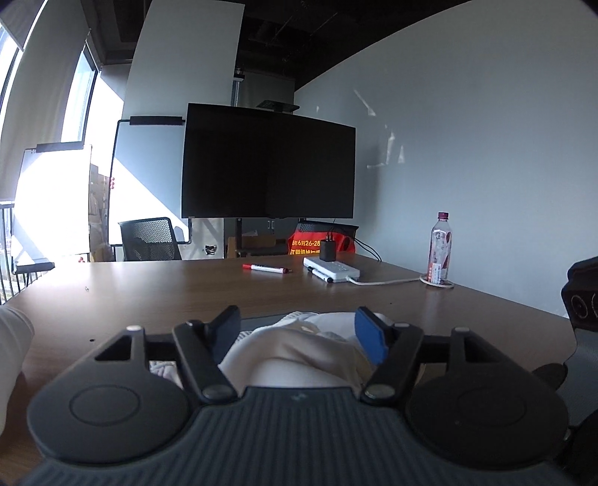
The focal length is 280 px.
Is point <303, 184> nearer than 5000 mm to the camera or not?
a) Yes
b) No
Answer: a
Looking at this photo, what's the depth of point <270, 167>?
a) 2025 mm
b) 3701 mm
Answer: a
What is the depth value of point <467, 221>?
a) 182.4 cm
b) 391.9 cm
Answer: a
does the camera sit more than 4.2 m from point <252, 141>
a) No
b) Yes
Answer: a
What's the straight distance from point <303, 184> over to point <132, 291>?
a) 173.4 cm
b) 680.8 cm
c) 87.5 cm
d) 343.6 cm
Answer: a
